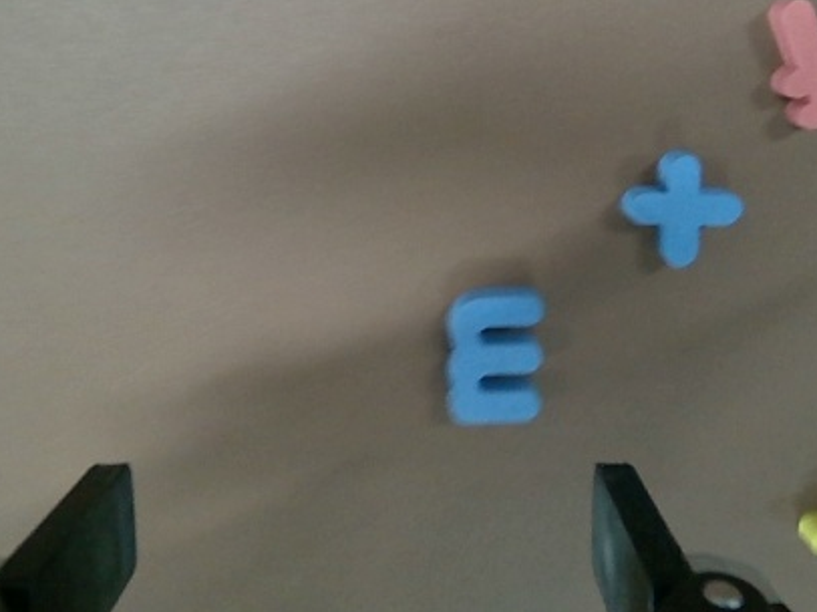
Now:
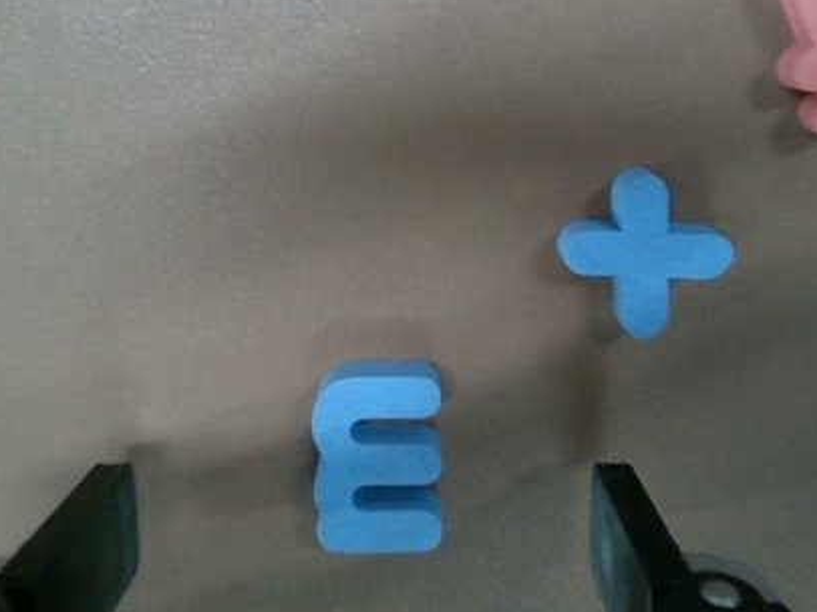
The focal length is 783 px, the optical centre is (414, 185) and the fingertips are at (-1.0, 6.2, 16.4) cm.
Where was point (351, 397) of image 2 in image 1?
[479, 312]
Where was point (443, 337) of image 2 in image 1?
[541, 268]
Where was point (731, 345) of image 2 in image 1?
[738, 272]
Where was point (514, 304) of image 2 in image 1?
[589, 244]
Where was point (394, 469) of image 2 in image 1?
[507, 363]
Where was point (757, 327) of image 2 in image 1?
[756, 259]
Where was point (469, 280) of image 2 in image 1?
[555, 228]
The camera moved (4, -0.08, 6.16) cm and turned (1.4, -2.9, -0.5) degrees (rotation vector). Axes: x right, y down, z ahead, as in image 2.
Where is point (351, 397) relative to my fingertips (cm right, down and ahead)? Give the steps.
Same point in image 1: (479, 312)
Lens distortion: small
Without the rotation = (479, 312) rotated by (-1.4, 2.9, 0.5) degrees = (518, 333)
Disparity in x = 518 - 351 = 167 px
Pixels from centre = 518 - 414 = 104 px
Depth = (focal length * move right - pixels from centre * move ahead) / disparity = (783 * 4 - 104 * 6.16) / 167 = (3132 - 640.64) / 167 = 2491.36 / 167 = 14.9 cm
Right of the camera = (x - centre x) * depth / focal length = (351 - 414) * 14.9 / 783 = -1.2 cm
Down from the camera = (y - centre y) * depth / focal length = (397 - 185) * 14.9 / 783 = 4.0 cm
Offset = (right, down, depth) - fingertips = (-1.2, 4.0, 14.9) - (-1.0, 6.2, 16.4) = (-0.2, -2.2, -1.5) cm
Between the fingers? no
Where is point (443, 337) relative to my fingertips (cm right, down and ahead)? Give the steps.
Same point in image 1: (541, 268)
Lens distortion: small
Without the rotation = (541, 268) rotated by (-1.4, 2.9, 0.5) degrees = (582, 290)
Disparity in x = 582 - 443 = 139 px
Pixels from centre = 582 - 414 = 168 px
Depth = (focal length * move right - pixels from centre * move ahead) / disparity = (783 * 4 - 168 * 6.16) / 139 = (3132 - 1034.88) / 139 = 2097.12 / 139 = 15.1 cm
Right of the camera = (x - centre x) * depth / focal length = (443 - 414) * 15.1 / 783 = 0.6 cm
Down from the camera = (y - centre y) * depth / focal length = (337 - 185) * 15.1 / 783 = 2.9 cm
Offset = (right, down, depth) - fingertips = (0.6, 2.9, 15.1) - (-1.0, 6.2, 16.4) = (1.6, -3.3, -1.3) cm
Between the fingers? no
